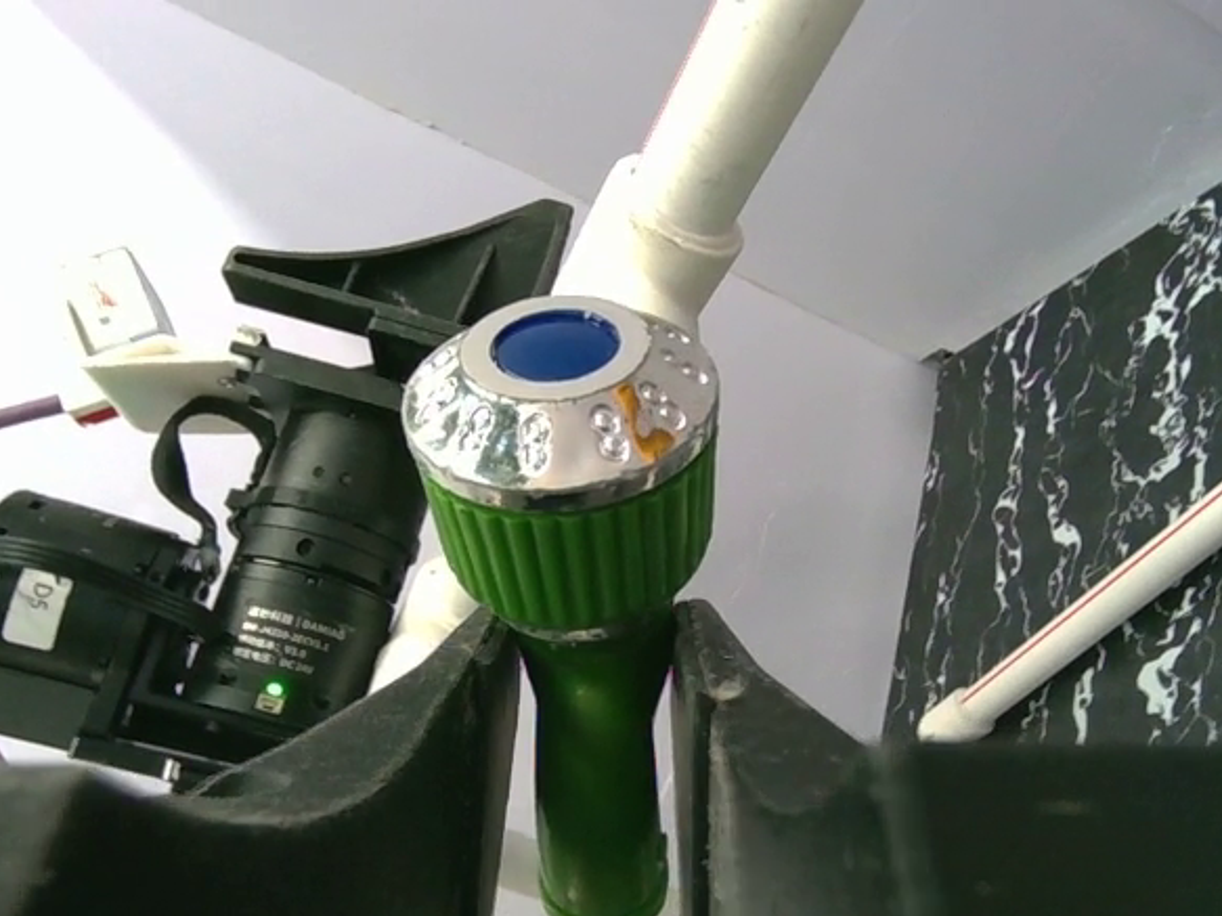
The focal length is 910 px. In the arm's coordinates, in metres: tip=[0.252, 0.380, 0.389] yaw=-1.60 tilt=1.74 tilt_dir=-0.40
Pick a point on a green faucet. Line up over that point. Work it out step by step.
Green faucet: pixel (598, 694)
Spot straight below the gripper: right of the picture
Offset right in the picture ≈ 0.004 m
Offset up in the picture ≈ -0.025 m
Picture right, in the arm's axes = (cos(yaw), sin(yaw)) = (cos(-1.60), sin(-1.60)) = (-0.029, -1.000)
Picture up, in the arm's axes = (-sin(yaw), cos(yaw)) = (1.000, -0.029)
Move = offset right × picture right + offset up × picture up = 0.004 × (-0.029, -1.000) + (-0.025) × (1.000, -0.029) = (-0.025, -0.003) m
Target = tip + move = (0.252, 0.380) + (-0.025, -0.003) = (0.227, 0.377) m
Length of the move = √((-0.025)² + (-0.003)²) = 0.025 m
Already lined up (within 0.02 m)? 0.025 ≥ 0.02, so no
